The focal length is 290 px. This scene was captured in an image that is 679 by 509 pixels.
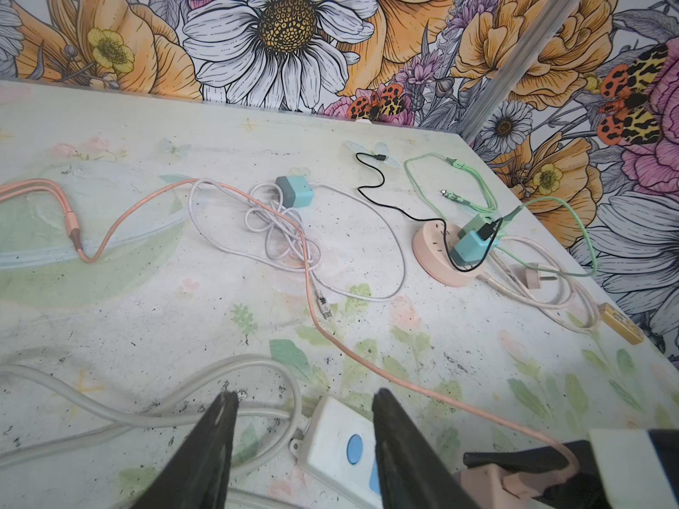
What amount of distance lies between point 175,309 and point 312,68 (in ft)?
1.648

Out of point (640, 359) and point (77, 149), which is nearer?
point (77, 149)

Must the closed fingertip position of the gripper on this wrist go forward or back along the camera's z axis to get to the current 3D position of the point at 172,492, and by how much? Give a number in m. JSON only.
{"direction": "back", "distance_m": 0.039}

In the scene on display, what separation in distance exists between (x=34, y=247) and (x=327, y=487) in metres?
0.340

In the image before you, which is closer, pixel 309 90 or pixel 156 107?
pixel 156 107

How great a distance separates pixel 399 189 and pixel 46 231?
1.659 feet

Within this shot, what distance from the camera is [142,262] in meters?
0.280

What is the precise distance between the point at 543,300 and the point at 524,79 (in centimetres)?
53.3

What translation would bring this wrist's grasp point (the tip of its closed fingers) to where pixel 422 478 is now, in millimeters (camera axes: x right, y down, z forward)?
(30, -3, -30)

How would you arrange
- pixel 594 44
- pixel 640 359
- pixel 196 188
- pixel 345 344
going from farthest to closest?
1. pixel 594 44
2. pixel 640 359
3. pixel 196 188
4. pixel 345 344

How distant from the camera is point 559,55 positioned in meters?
0.677

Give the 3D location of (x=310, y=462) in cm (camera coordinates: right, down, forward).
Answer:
(-2.3, 14.7, 22.1)

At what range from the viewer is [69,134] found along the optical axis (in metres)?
0.334

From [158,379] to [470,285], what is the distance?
1.374 ft

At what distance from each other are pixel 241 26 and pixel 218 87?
0.106 metres

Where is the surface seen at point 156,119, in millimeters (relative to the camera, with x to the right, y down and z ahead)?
(-287, -197, 410)

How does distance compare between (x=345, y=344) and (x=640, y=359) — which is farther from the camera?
(x=640, y=359)

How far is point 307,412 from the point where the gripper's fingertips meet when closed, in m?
0.194

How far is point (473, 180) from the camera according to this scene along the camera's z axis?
0.675m

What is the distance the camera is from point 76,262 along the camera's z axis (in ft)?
0.831

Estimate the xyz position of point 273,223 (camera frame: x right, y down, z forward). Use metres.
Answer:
(-0.090, -0.039, 0.372)

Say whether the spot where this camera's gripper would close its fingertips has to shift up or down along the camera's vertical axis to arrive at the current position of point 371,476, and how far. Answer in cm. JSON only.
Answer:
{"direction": "down", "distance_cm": 11.3}

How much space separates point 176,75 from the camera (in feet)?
1.533

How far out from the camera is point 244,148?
450mm

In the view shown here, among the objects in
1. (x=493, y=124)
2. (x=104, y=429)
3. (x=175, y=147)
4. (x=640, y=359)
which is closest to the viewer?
(x=104, y=429)

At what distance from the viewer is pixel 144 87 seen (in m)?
0.458

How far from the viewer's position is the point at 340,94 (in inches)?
24.63
